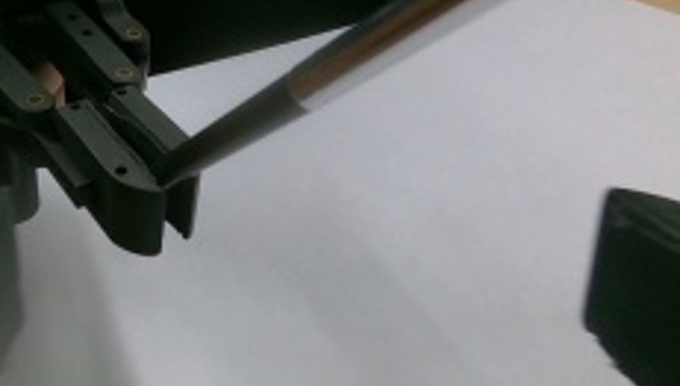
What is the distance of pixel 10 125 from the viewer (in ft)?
0.516

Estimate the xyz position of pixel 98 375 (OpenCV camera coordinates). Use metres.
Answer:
(-0.102, 0.077, 0.260)

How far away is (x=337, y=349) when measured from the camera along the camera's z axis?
0.872ft

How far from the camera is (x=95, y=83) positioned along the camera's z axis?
7.04 inches

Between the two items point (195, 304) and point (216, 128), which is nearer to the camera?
point (216, 128)

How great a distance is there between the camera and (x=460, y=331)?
0.270 meters

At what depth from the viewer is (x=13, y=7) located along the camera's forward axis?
0.186 meters

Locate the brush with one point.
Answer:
(401, 22)

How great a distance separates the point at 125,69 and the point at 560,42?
1.253ft

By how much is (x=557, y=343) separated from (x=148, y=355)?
165mm

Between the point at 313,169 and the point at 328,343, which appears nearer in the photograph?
the point at 328,343

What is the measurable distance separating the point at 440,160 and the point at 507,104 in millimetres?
75

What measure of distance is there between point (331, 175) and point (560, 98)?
0.155m

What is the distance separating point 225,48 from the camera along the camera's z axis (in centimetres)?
82.7

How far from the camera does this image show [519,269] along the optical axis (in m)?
0.297

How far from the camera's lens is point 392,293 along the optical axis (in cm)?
29.0

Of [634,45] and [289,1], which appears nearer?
[634,45]

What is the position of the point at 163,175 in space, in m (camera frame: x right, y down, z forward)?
(-0.041, -0.004, 0.144)
